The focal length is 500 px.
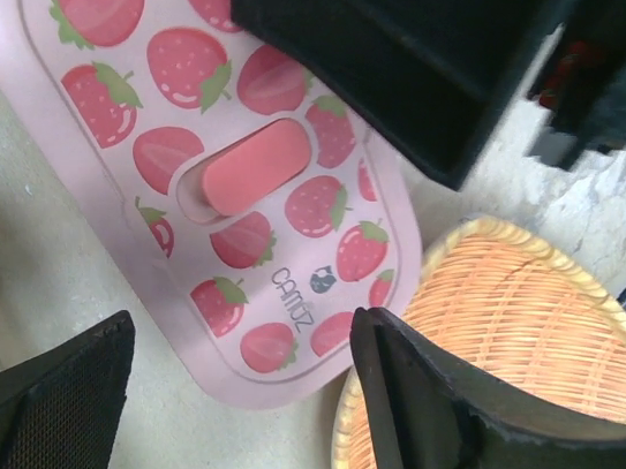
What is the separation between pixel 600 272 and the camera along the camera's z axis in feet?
1.174

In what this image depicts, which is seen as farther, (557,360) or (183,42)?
(557,360)

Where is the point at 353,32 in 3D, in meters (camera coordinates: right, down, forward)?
(0.009, -0.047, 0.116)

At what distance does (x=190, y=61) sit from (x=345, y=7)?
0.048m

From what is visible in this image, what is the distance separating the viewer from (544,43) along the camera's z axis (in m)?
0.082

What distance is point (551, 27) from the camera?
0.079 metres

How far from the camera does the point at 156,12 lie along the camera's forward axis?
12.9cm

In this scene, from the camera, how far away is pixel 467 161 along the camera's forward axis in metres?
0.106

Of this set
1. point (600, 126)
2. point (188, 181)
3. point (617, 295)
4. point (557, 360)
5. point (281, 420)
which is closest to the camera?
point (600, 126)

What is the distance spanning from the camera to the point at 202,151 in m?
0.145

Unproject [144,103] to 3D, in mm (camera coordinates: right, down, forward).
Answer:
(-47, -36, 134)

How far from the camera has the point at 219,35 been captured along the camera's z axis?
5.45 inches

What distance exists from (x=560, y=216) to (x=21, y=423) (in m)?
0.319

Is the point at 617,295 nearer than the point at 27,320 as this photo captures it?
No

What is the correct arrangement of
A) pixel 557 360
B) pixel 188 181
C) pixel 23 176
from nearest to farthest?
1. pixel 188 181
2. pixel 23 176
3. pixel 557 360

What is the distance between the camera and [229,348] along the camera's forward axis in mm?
171

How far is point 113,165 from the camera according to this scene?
5.27 inches

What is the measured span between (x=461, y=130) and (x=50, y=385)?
0.097m

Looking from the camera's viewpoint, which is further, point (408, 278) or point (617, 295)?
point (617, 295)

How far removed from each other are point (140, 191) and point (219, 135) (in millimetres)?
29

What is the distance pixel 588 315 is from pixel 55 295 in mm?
289

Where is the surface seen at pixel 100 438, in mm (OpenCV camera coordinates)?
(-51, 49, 115)

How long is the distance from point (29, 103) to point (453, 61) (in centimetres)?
10.1
